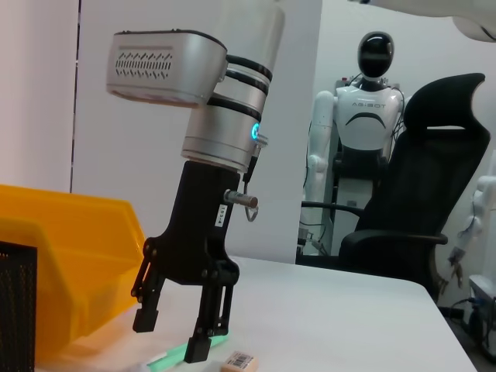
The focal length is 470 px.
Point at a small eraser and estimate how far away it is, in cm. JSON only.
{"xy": [242, 359], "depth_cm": 40.2}
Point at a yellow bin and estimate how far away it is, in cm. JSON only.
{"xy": [88, 239], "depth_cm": 50.0}
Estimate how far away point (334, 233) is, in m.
2.491
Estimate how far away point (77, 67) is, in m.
0.795
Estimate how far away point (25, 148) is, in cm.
71.2
